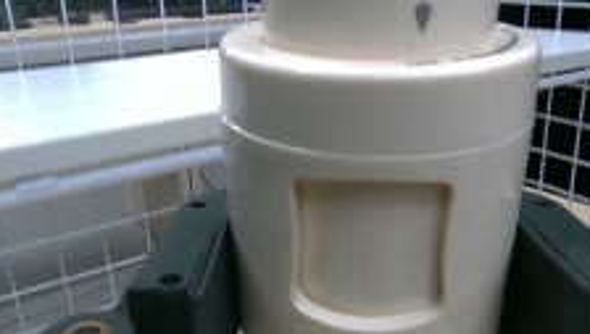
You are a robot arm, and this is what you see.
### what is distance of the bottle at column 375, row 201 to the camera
6.7 cm.

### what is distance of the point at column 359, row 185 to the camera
6.6 cm.

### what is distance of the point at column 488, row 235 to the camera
7.1 cm.

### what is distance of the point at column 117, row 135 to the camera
16.3 cm.

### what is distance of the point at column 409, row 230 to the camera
6.8 cm.

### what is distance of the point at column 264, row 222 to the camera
7.3 cm.

